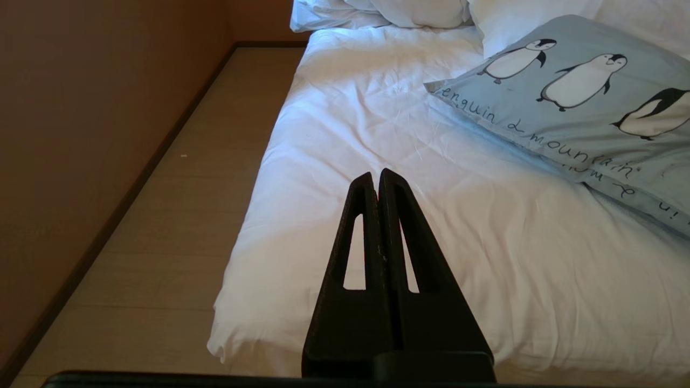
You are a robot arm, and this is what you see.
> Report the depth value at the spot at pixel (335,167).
About 60.2 centimetres.
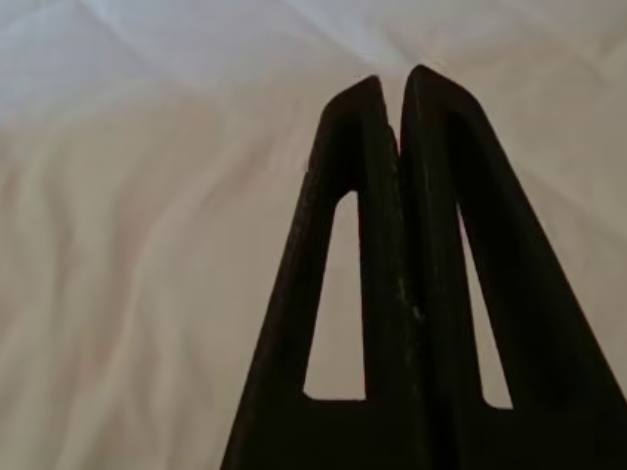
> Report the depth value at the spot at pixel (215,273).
About 49.3 centimetres.
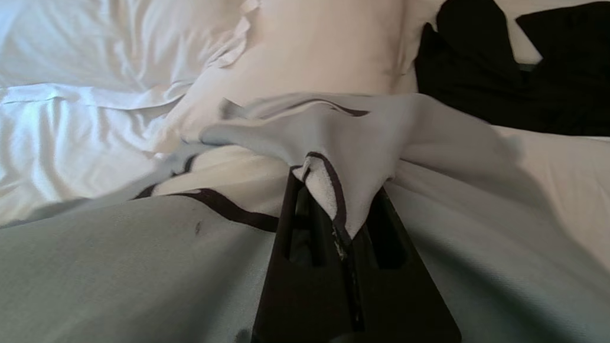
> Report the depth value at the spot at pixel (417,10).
About 95.2 centimetres.
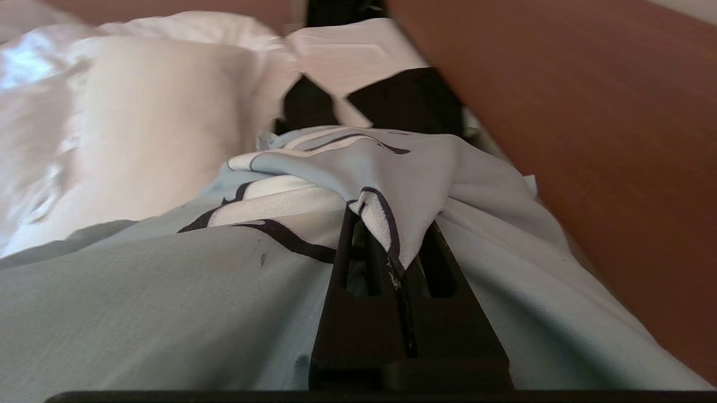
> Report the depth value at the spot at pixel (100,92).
About 74.3 centimetres.
